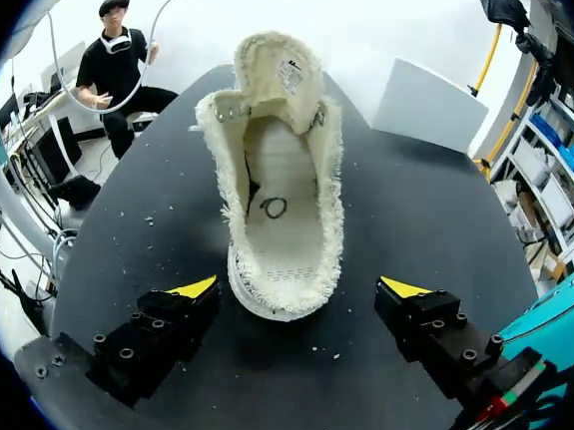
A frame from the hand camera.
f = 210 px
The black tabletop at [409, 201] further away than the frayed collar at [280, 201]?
yes

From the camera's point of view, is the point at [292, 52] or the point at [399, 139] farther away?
the point at [399, 139]

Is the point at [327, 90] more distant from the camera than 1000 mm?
no

